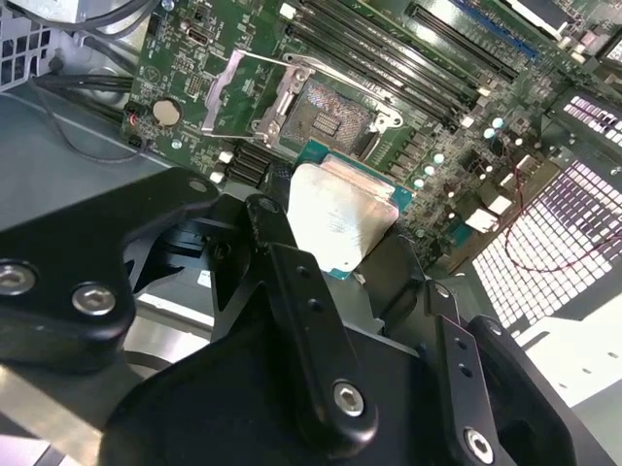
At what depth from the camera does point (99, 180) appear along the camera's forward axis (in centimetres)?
26.9

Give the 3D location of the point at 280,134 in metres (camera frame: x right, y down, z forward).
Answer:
(-0.023, -0.076, 0.305)

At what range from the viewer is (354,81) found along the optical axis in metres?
0.28

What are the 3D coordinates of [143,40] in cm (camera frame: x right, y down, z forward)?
(-12.3, -14.1, 28.2)

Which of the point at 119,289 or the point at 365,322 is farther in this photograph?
the point at 365,322

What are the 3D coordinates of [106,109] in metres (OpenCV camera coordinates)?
(-0.166, -0.100, 0.313)

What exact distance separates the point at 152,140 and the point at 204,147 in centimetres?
4.3

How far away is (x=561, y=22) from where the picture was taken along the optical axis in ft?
0.66

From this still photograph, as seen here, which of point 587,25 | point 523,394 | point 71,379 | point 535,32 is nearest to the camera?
point 71,379

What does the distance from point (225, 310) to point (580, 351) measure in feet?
1.83

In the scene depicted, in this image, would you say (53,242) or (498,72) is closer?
(53,242)

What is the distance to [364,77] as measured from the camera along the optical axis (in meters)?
0.28

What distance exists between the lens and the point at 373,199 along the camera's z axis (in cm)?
14.0

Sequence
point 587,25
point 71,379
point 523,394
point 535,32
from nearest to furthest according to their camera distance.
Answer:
point 71,379
point 523,394
point 535,32
point 587,25

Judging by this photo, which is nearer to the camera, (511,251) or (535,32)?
(535,32)

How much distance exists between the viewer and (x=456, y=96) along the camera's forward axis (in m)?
0.28

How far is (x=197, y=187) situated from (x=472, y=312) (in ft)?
0.84

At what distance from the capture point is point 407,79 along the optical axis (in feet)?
0.92

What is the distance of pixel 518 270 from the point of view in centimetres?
28.2

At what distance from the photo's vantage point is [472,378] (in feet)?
0.27

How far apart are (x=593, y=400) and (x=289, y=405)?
68.9 centimetres

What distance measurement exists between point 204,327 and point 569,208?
254mm
